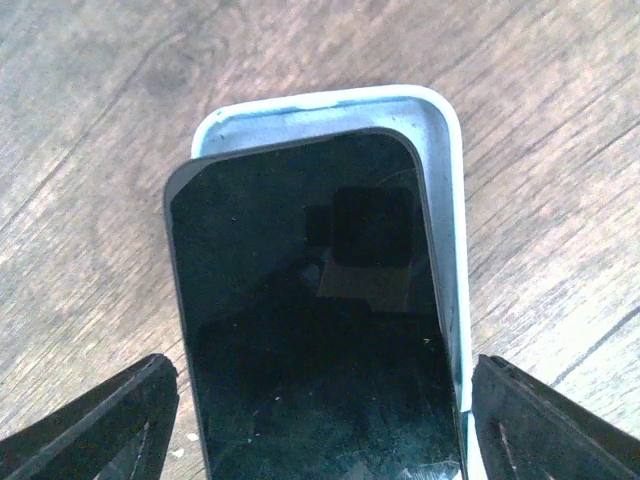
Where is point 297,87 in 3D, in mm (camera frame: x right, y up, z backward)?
(-6, 47, -121)

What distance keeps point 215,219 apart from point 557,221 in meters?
0.099

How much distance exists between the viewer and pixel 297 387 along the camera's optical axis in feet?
0.364

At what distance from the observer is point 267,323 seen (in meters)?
0.111

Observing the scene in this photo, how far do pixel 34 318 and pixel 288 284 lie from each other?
0.101 m

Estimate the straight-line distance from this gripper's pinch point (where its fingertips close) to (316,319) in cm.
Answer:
1.9

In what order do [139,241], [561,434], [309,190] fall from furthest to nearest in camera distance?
1. [139,241]
2. [309,190]
3. [561,434]

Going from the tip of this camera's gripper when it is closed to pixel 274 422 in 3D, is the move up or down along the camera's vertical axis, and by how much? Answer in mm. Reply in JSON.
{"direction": "down", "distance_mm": 18}

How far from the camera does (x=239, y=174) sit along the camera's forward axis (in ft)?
0.351

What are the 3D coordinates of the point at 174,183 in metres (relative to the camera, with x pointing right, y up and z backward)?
(-0.040, 0.016, -0.109)

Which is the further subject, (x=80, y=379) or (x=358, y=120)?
(x=80, y=379)

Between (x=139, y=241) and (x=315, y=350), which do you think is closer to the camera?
(x=315, y=350)

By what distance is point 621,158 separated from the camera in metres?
0.109

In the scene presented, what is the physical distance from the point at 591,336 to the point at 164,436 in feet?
0.388

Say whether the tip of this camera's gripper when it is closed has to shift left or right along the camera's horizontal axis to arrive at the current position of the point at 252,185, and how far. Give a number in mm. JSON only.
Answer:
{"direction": "left", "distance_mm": 20}

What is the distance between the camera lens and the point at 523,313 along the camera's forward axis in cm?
11.6

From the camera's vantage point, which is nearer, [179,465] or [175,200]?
[175,200]

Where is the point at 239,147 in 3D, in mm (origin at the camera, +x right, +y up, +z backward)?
(-24, 28, -119)

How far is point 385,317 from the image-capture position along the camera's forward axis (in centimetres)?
10.6

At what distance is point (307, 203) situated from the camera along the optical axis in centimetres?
10.6

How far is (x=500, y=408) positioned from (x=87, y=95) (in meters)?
0.150

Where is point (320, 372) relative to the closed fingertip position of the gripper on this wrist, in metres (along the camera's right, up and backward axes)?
(-0.001, -0.003, -0.015)

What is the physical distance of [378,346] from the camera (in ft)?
0.352

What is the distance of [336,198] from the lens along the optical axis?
10.5 centimetres

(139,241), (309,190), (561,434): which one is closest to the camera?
(561,434)

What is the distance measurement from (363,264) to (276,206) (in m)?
0.029

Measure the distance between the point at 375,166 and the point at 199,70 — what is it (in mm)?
67
